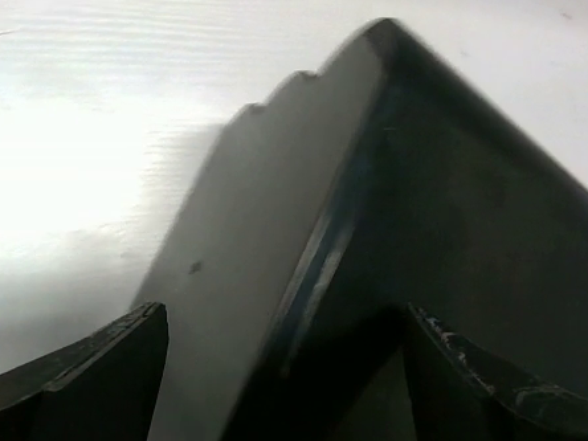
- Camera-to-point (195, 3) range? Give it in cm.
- 31.9 centimetres
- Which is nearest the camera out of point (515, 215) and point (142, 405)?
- point (142, 405)
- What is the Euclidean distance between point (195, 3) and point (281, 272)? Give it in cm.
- 24.3 centimetres
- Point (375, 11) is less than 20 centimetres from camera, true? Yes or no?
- no
